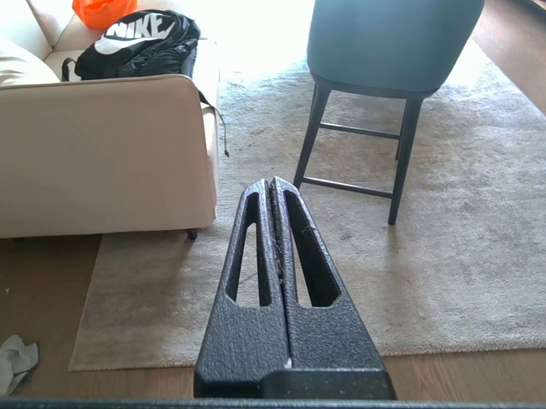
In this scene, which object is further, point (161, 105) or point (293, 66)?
point (293, 66)

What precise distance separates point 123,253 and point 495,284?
1.236 m

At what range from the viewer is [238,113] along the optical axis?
177.6 centimetres

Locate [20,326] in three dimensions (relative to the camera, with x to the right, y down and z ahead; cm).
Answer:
(-78.8, 38.1, 107.0)

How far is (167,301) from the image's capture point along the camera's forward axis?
1.139 m

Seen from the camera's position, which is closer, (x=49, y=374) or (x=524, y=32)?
(x=49, y=374)

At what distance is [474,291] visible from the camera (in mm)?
1213

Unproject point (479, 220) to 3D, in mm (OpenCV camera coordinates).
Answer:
(743, 57, 1396)

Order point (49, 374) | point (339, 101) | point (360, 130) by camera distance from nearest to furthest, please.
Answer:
point (49, 374)
point (360, 130)
point (339, 101)

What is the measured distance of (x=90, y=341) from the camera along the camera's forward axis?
3.426ft

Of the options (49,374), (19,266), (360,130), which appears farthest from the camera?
(360,130)

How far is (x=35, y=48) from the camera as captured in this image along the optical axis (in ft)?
4.079

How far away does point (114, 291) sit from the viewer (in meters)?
1.151

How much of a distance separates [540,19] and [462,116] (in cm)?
129.8

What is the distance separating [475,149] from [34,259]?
71.23 inches

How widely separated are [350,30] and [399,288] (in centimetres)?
78.1

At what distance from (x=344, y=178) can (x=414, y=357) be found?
0.708 m

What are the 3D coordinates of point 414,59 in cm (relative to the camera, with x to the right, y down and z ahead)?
(34.2, -35.4, 92.8)

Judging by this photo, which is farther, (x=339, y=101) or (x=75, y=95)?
(x=339, y=101)

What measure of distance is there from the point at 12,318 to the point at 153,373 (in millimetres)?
507

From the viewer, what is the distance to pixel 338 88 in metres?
1.035

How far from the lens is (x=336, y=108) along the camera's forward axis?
1.818 meters

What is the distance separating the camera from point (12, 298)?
1.126 metres
